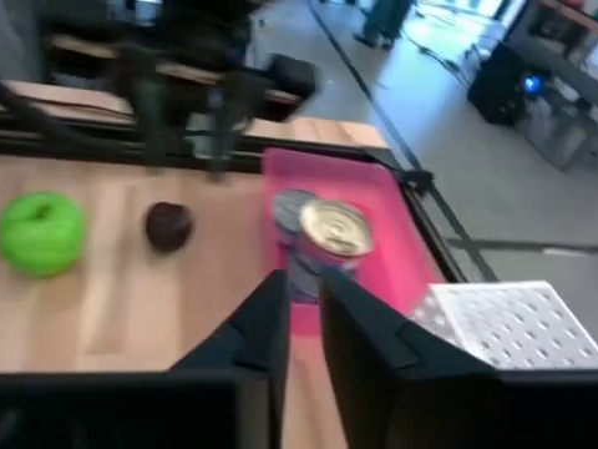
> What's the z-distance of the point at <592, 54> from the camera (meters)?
The point at <592, 54> sits 3.06 meters from the camera.
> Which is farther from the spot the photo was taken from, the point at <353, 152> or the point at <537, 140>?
In this photo, of the point at <353, 152> and the point at <537, 140>, the more distant one is the point at <537, 140>.
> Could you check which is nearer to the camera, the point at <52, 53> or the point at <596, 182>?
Of the point at <596, 182> and the point at <52, 53>, the one nearer the lens is the point at <52, 53>.
